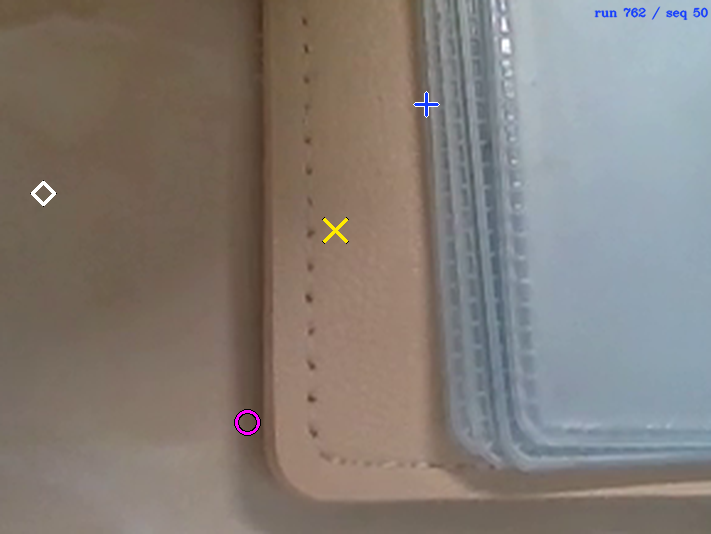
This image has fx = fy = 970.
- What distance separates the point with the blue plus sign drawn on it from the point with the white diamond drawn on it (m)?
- 0.036 m
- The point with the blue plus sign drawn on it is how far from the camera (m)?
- 0.091 m
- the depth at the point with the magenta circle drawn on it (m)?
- 0.085 m
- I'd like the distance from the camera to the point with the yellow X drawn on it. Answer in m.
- 0.088 m
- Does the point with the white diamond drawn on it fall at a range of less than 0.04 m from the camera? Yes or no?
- no
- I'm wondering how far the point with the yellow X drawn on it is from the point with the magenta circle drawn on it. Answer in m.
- 0.019 m
